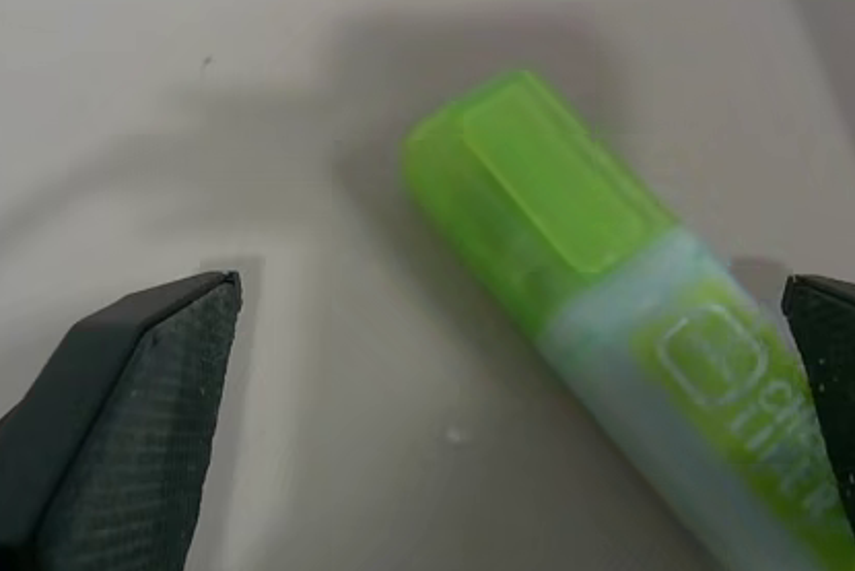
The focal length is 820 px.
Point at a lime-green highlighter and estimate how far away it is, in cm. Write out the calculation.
Pixel: (635, 314)
Edge pixels: (635, 463), (781, 342)
Size in pixels = √((781 - 635)² + (463 - 342)²) = 190 px
Actual size ≈ 2.2 cm
Distance from the camera = focal length × actual size / size in pixels = 820 × 2.2 / 190 = 9.5 cm
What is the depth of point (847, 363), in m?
0.084
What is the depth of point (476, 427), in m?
0.104
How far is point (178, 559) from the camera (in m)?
0.081
